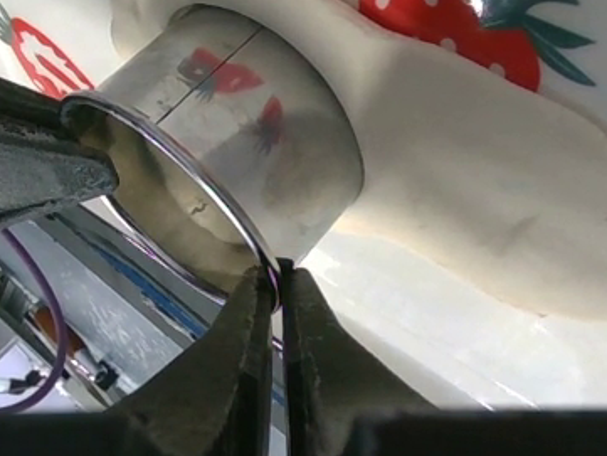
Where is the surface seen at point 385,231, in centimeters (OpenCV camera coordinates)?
(1.8, 0.1, 16.0)

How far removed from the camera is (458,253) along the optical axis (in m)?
0.15

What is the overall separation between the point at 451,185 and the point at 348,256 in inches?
2.49

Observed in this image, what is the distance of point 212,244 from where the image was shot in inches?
6.77

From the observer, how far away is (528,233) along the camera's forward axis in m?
0.13

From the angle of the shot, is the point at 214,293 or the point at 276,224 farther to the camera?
the point at 214,293

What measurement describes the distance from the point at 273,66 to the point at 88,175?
51mm

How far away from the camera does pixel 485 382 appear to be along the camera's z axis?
0.19 m

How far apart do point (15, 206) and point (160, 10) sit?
0.05m

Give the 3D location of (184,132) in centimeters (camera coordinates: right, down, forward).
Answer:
(-2.1, -1.7, 12.9)

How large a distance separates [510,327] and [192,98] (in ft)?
0.28

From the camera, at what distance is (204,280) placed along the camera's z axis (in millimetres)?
172

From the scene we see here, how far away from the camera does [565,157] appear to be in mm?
112

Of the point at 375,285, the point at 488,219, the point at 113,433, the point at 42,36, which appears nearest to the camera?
the point at 113,433

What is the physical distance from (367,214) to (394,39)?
5.0cm

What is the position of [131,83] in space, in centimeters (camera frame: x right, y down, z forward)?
(-3.2, -2.7, 13.5)

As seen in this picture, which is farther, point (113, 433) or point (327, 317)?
point (327, 317)

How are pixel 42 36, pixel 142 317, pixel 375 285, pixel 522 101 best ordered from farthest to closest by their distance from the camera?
pixel 142 317 > pixel 42 36 > pixel 375 285 > pixel 522 101

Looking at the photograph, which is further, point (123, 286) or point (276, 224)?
point (123, 286)

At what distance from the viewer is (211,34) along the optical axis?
0.452 feet

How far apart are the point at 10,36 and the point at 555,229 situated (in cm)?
19.7

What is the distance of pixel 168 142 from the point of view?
127mm

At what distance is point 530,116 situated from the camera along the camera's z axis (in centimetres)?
11.1
